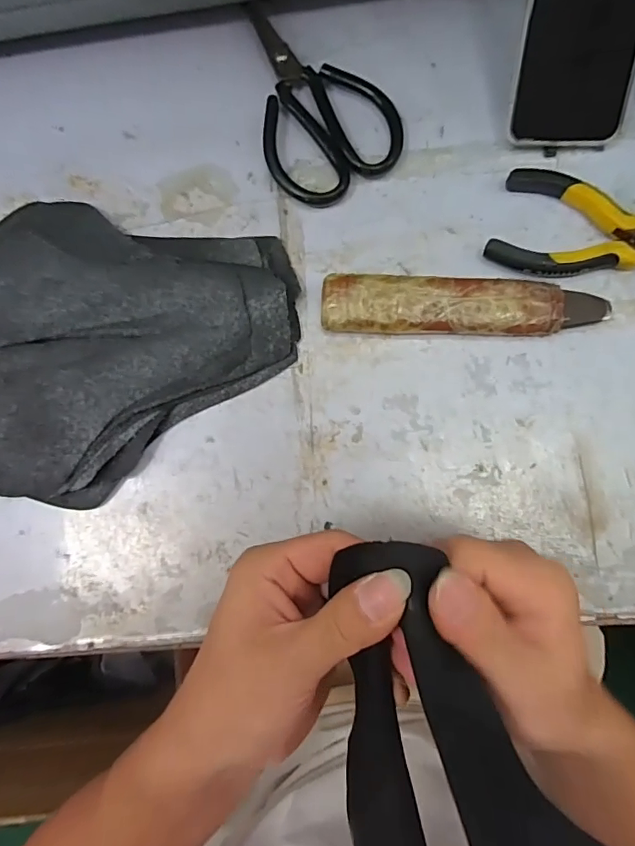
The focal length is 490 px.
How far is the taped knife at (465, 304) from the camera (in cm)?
33.8
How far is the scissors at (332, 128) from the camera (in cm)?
36.5
